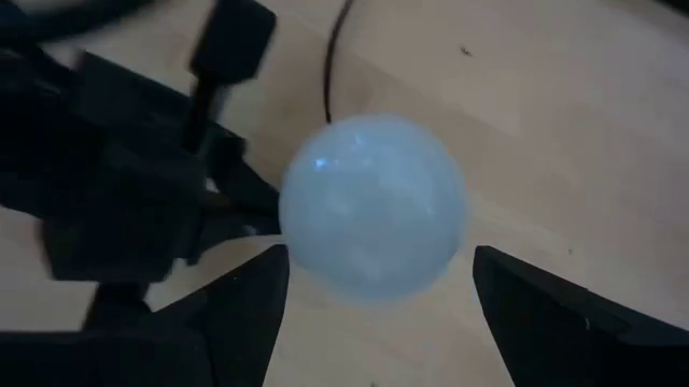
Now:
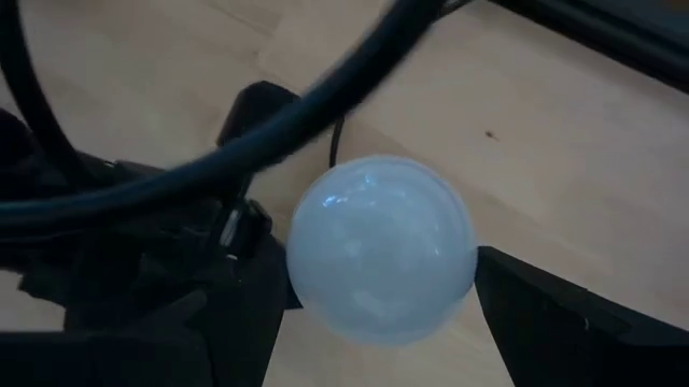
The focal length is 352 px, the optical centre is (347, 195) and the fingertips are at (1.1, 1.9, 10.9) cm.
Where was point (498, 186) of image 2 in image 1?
[472, 104]
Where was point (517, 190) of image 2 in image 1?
[490, 107]
